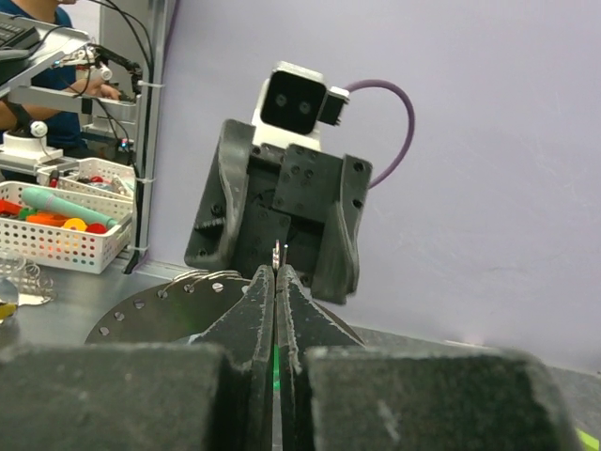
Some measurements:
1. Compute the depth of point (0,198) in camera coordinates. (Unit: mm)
Roughly 808 mm
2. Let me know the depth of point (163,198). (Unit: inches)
Roughly 30.6 in
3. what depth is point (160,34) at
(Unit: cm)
Roughly 65.9 cm
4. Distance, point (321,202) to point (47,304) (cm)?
Roughly 56.1 cm
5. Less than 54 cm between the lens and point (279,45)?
No
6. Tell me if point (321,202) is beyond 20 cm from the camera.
Yes
